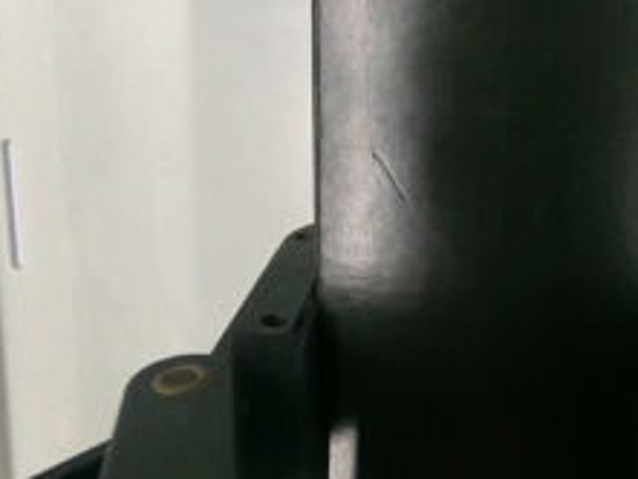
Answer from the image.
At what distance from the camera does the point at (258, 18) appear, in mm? 157 mm
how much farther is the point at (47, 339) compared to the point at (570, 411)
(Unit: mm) 117 mm
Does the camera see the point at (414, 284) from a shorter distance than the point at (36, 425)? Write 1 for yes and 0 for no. 1
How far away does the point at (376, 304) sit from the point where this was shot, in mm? 79 mm
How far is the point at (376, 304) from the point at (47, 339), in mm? 140 mm
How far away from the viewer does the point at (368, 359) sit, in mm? 80 mm
